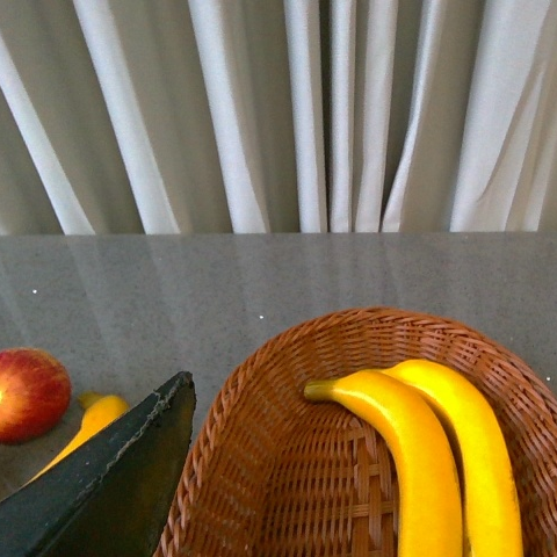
Question: To aim straight at the table apple at pixel <22, 396>, how far up or down in the gripper's frame should the gripper travel (cm)? No need to be exact. Positive means down.
Answer: +18

Question: Given the gripper's current pointing direction, how far ahead of the fingertips is the table apple at pixel <22, 396> (cm)? No need to be exact.
Answer: 18

Question: Tell me which way, left or right, the TCP should go for the table apple at pixel <22, 396>.
Answer: left

